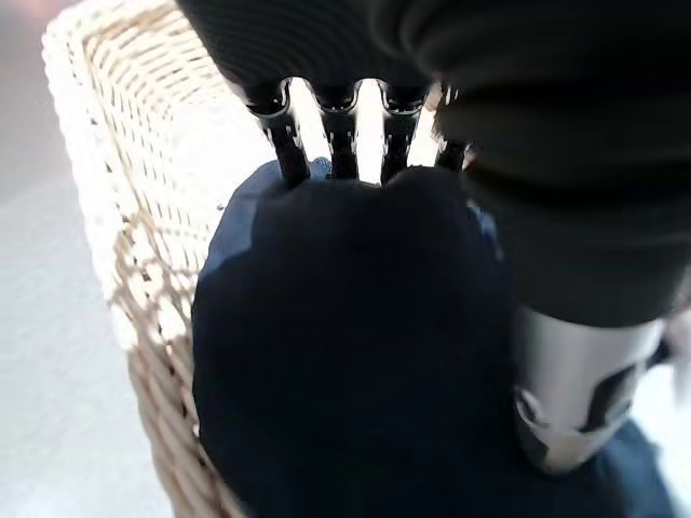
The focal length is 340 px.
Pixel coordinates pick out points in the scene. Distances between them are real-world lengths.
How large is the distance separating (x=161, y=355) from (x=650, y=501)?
0.171 meters

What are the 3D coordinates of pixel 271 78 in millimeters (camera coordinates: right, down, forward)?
(-22, -53, 90)

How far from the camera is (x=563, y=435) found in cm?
8.1

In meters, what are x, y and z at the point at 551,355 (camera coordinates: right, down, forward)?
(0.041, 0.016, 0.069)

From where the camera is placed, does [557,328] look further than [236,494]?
No

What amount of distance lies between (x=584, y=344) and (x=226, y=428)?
0.097 metres

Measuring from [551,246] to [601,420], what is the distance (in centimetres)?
4.5

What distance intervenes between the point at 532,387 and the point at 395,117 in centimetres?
10.8

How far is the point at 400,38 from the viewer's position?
2.38 inches

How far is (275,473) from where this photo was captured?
9.7 cm

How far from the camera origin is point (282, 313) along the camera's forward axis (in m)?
0.113

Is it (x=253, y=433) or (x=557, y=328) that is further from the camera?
(x=253, y=433)

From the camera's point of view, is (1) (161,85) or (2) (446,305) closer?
(2) (446,305)

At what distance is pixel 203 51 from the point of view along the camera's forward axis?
229 millimetres

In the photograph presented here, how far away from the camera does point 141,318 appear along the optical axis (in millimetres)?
145

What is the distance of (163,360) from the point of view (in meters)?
0.140

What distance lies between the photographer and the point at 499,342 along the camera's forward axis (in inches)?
4.08
